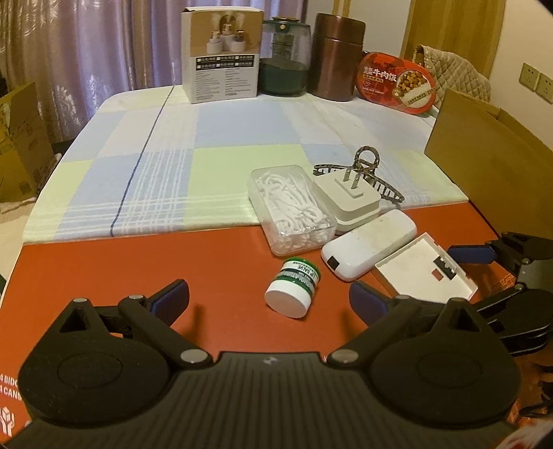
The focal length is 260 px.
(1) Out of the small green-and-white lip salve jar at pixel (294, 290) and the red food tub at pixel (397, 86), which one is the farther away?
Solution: the red food tub
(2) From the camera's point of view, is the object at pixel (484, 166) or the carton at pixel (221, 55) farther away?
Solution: the carton
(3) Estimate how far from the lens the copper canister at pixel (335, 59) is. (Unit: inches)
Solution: about 17.4 inches
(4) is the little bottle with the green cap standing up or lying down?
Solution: lying down
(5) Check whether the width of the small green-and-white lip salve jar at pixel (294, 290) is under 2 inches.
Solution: yes
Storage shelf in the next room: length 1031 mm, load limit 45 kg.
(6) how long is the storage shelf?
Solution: 1031 mm
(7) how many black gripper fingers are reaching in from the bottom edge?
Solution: There are two black gripper fingers.
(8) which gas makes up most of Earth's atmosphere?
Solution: nitrogen
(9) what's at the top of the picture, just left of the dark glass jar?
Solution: It's a white cardboard box with a picture of jars on it.
